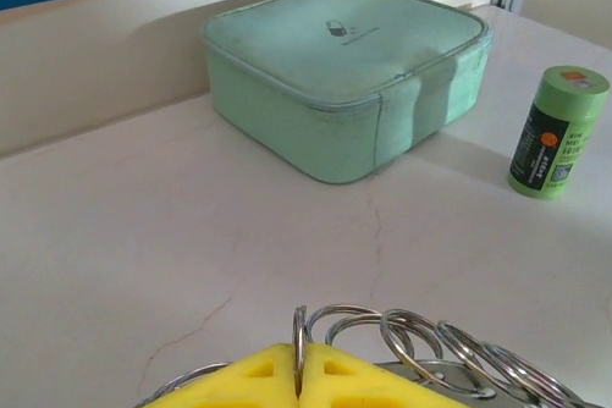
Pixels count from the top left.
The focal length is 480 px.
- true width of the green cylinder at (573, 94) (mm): 48
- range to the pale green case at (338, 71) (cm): 43.0
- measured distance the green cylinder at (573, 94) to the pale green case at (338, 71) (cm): 18.8
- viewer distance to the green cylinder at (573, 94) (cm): 36.4
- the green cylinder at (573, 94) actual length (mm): 114
